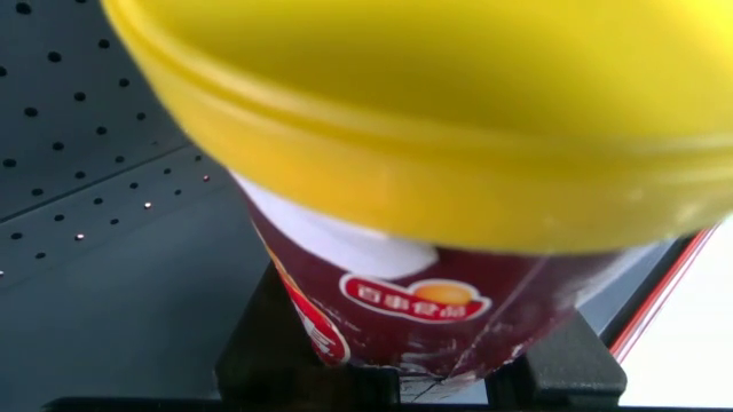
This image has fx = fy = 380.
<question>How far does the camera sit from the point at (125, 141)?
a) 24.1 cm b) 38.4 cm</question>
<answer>a</answer>
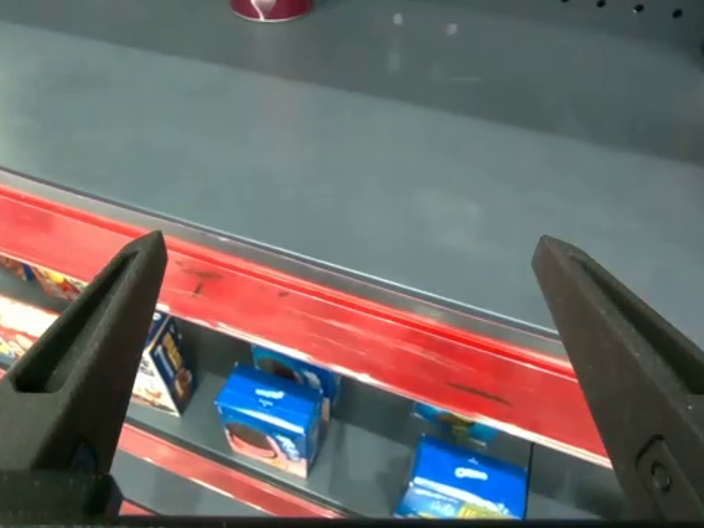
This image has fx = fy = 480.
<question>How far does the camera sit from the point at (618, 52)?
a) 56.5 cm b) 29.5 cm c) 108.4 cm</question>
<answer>b</answer>
